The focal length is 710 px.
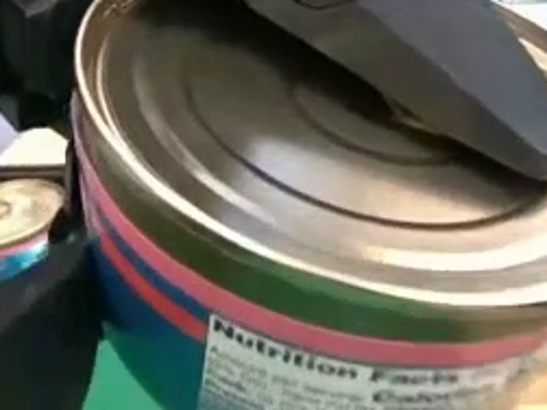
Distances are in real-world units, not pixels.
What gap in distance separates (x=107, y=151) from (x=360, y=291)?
3.3 cm

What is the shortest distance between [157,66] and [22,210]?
1.578 ft

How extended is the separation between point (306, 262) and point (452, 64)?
0.036 meters

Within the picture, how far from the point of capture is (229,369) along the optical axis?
0.279 feet

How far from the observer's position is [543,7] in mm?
2982

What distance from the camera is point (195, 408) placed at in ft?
0.306

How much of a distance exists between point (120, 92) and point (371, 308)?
1.63 inches

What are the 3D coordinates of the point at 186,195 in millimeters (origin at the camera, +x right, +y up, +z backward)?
(-10, 1, -79)

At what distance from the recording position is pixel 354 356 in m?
0.078

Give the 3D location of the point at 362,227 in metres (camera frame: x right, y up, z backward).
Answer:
(0.010, -0.002, -0.081)

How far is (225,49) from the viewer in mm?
100

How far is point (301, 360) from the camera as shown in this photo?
8.0 centimetres

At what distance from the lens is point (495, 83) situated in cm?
9.2

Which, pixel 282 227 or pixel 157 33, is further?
pixel 157 33

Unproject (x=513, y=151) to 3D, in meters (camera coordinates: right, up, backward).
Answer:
(0.031, 0.007, -0.090)

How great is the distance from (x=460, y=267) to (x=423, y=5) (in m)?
0.039

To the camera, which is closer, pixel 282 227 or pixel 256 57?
pixel 282 227

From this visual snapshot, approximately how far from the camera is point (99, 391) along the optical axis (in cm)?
42.1

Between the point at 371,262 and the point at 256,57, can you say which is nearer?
the point at 371,262

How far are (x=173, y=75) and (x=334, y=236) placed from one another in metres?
0.032

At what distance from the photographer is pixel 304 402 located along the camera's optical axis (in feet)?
0.277
